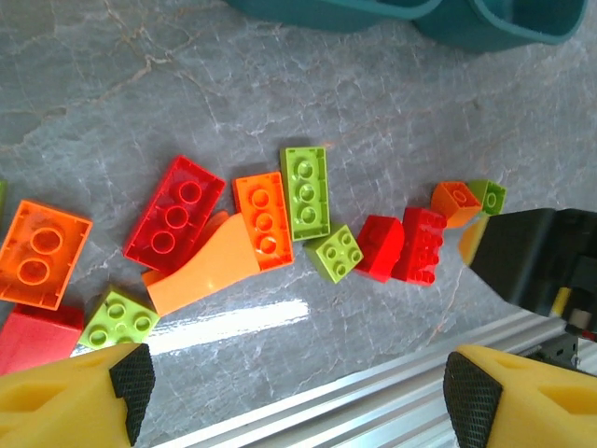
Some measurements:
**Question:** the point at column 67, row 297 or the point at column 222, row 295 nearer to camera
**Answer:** point at column 67, row 297

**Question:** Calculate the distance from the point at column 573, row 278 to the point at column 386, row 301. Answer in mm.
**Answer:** 149

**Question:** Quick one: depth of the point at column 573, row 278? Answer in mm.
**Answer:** 194

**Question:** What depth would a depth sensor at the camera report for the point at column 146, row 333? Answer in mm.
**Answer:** 209

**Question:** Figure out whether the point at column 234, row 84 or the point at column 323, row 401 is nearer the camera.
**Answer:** point at column 234, row 84

